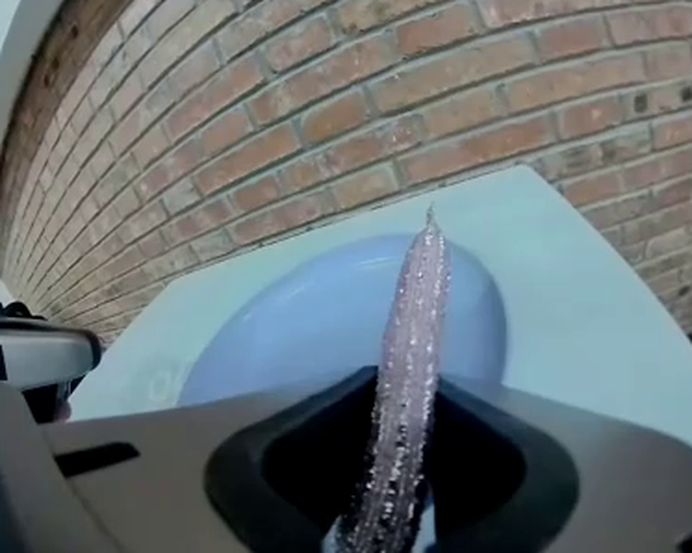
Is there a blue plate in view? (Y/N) Y
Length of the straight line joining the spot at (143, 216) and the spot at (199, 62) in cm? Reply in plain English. The distance from the spot at (143, 216) to the spot at (199, 62) is 38.1 cm.
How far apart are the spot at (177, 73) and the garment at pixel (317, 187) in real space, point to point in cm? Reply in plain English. I can't spot any garment.
